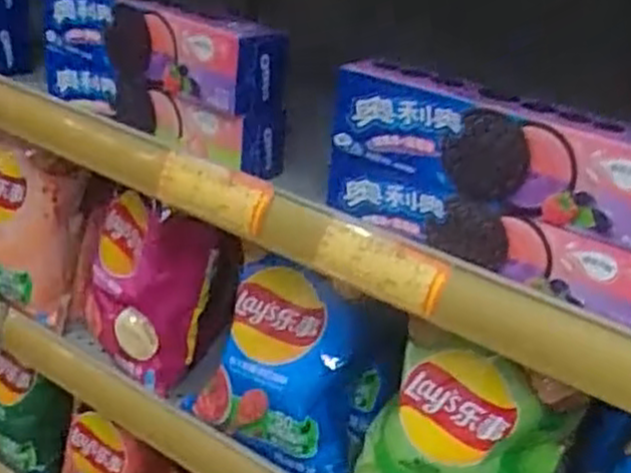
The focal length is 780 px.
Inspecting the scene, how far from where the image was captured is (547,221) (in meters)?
0.42

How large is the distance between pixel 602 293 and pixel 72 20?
0.42 m

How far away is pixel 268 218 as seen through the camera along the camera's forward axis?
510 mm

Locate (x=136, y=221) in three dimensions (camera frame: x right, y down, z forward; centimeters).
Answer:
(-15.8, -1.3, 70.4)

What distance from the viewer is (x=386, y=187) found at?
474 mm

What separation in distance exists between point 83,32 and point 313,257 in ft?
0.81

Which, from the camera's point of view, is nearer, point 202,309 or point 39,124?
point 39,124

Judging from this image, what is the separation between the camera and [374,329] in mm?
606

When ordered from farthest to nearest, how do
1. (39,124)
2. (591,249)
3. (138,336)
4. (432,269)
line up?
(138,336)
(39,124)
(432,269)
(591,249)

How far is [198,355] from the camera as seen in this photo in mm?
750

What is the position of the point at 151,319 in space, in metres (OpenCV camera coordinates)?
(-0.144, 0.073, 0.702)

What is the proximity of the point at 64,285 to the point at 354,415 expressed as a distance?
0.32m

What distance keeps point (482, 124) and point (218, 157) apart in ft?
0.71

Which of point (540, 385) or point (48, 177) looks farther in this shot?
point (48, 177)

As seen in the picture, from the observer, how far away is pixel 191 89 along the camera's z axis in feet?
1.77

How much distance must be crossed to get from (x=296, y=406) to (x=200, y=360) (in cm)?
17.1

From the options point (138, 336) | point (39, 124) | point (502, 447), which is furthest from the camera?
point (138, 336)

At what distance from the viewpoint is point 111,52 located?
0.57 m

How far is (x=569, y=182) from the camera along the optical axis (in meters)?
0.41

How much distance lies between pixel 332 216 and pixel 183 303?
242 millimetres

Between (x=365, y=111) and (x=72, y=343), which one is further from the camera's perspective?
(x=72, y=343)

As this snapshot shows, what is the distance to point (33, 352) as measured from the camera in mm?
776

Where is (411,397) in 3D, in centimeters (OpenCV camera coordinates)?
(6.7, 11.2, 54.0)
